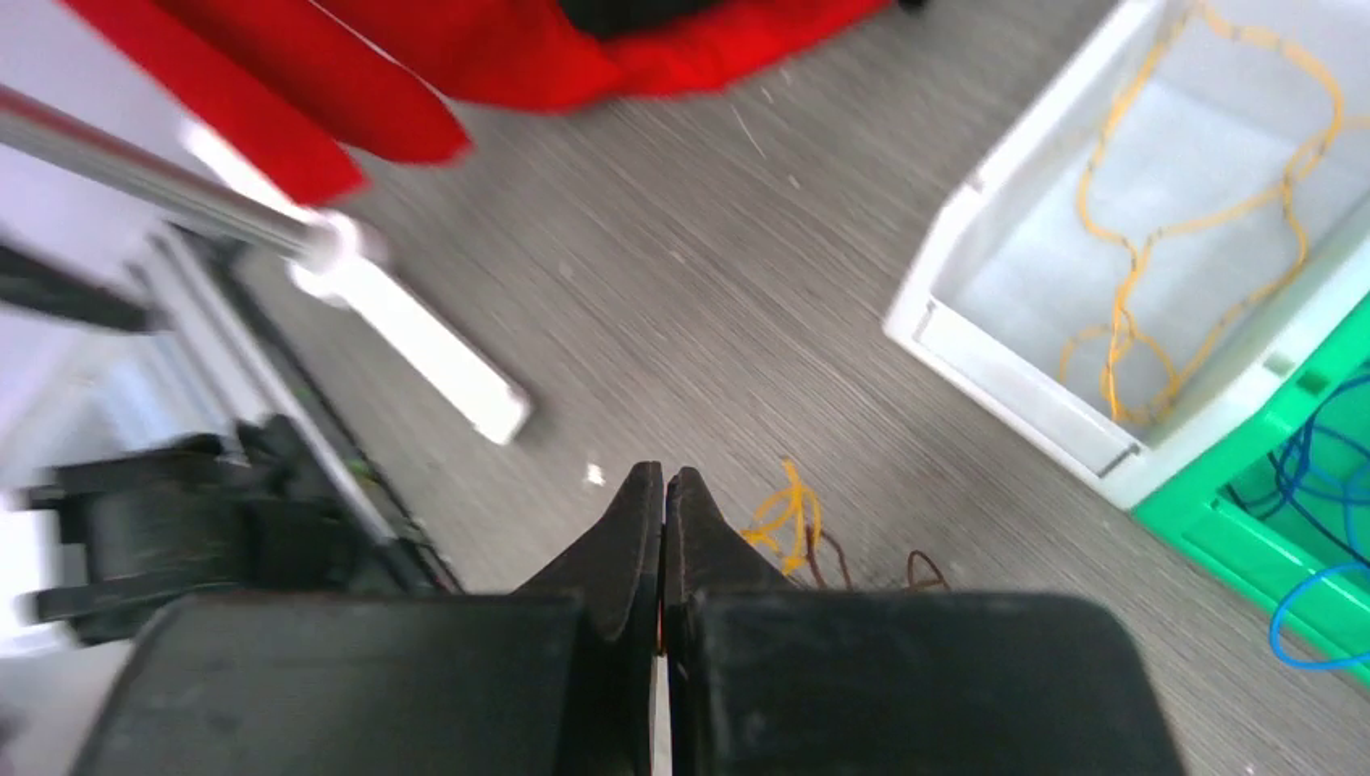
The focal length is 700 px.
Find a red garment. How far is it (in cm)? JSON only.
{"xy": [293, 88], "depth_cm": 25.2}
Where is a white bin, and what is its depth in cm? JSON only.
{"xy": [1010, 283], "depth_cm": 32.2}
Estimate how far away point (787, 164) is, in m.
0.373
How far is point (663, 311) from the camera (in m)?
0.382
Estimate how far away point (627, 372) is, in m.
0.382
